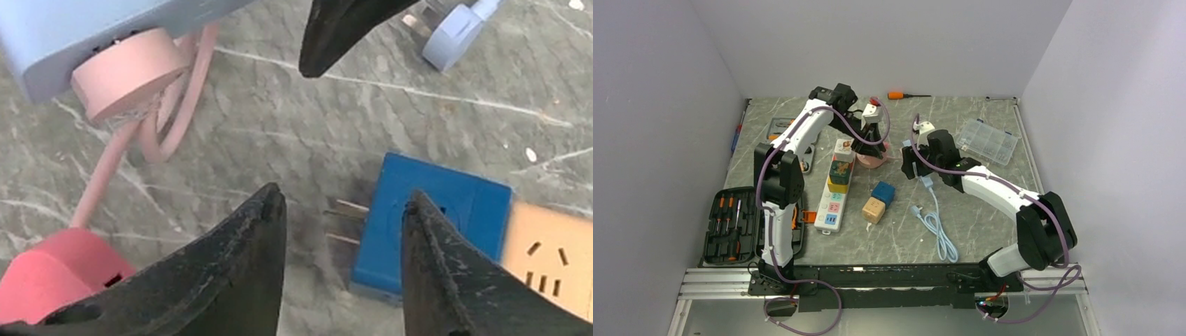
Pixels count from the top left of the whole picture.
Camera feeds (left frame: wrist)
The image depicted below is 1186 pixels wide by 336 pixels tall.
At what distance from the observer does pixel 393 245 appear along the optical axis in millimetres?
273

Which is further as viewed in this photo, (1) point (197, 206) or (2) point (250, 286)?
(1) point (197, 206)

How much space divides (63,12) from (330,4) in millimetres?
77

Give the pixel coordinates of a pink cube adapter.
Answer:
[45, 278]

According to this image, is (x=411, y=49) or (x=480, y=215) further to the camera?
(x=411, y=49)

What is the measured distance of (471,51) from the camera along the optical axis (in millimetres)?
365

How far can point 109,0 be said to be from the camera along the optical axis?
0.640 ft

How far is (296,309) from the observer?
324 millimetres

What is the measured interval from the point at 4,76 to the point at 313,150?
0.161 metres

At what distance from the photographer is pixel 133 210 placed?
12.98 inches

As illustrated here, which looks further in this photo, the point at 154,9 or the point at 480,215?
the point at 480,215

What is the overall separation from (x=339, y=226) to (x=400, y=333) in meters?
0.062

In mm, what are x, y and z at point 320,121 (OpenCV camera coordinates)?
(14, -25, 348)

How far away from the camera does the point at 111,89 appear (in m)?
0.199

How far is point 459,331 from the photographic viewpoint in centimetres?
7.1

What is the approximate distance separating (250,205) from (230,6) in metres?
0.124

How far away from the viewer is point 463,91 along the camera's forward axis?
0.359m

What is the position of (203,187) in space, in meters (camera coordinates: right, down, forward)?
(-0.045, 0.009, 0.335)
